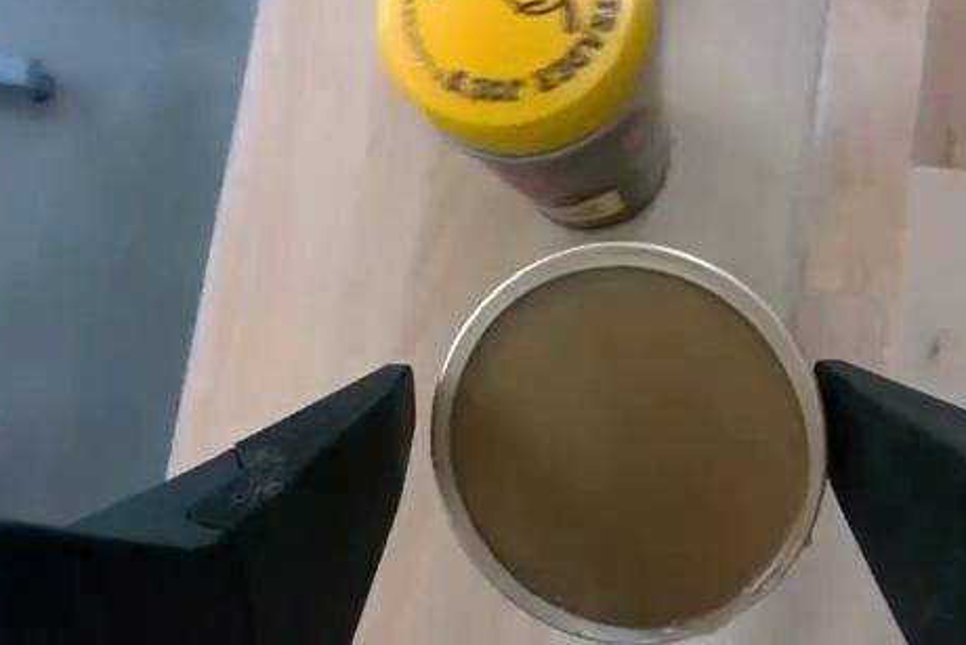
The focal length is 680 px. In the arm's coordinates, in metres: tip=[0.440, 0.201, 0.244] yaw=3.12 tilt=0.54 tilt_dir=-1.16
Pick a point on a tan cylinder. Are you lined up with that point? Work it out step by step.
Tan cylinder: pixel (624, 440)
Where the gripper would land: (617, 391)
Offset right in the image: about 0.002 m
Offset up in the image: about -0.006 m
Image right, in the arm's axes = (cos(yaw), sin(yaw)) = (cos(3.12), sin(3.12)) = (-1.000, 0.022)
Image up, in the arm's axes = (-sin(yaw), cos(yaw)) = (-0.022, -1.000)
Move = offset right * image right + offset up * image up = 0.002 * (-1.000, 0.022) + (-0.006) * (-0.022, -1.000) = (-0.002, 0.006) m
New position = tip + move = (0.440, 0.201) + (-0.002, 0.006) = (0.438, 0.207) m
Distance to move = sqrt((-0.002)^2 + 0.006^2) = 0.006 m
Lined up (within 0.02 m)? 0.006 < 0.02, so yes
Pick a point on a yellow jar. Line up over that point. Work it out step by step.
Yellow jar: pixel (519, 36)
Where the gripper would land: (617, 391)
Offset right in the image: about -0.014 m
Offset up in the image: about 0.058 m
Image right, in the arm's axes = (cos(yaw), sin(yaw)) = (cos(3.12), sin(3.12)) = (-1.000, 0.022)
Image up, in the arm's axes = (-sin(yaw), cos(yaw)) = (-0.022, -1.000)
Move = offset right * image right + offset up * image up = -0.014 * (-1.000, 0.022) + 0.058 * (-0.022, -1.000) = (0.013, -0.058) m
New position = tip + move = (0.440, 0.201) + (0.013, -0.058) = (0.453, 0.143) m
Distance to move = sqrt(0.013^2 + (-0.058)^2) = 0.059 m
Already lined up (within 0.02 m)? 0.059 >= 0.02, so no
